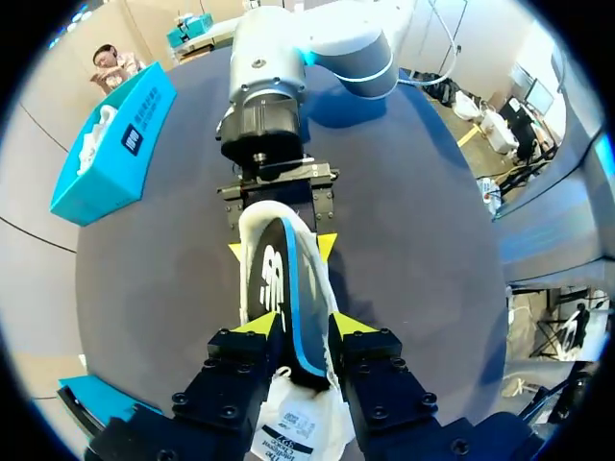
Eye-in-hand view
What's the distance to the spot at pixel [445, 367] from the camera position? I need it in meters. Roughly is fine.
It's roughly 0.20 meters from the lens.
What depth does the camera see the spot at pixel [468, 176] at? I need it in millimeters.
I'd estimate 278 millimeters.
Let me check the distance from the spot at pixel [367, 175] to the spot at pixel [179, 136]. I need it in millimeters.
Roughly 383 millimeters in a straight line.
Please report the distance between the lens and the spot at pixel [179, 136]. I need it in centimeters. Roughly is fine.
I'd estimate 33 centimeters.
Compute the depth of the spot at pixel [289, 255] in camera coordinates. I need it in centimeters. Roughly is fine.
13 centimeters from the camera.
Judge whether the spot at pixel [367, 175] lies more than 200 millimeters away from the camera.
Yes
